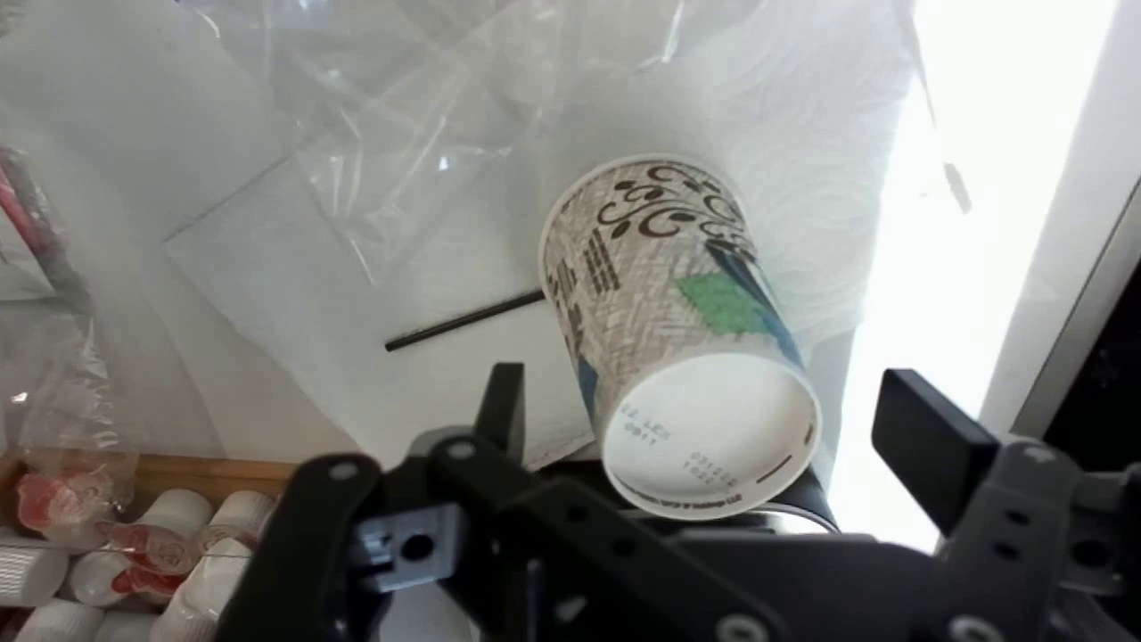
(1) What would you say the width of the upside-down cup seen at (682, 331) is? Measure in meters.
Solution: Approximately 0.064 metres.
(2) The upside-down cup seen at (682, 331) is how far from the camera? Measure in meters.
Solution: Approximately 0.178 metres.
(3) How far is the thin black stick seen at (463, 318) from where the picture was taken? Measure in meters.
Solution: Approximately 0.288 metres.
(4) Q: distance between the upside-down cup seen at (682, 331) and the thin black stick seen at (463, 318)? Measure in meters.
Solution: Approximately 0.135 metres.
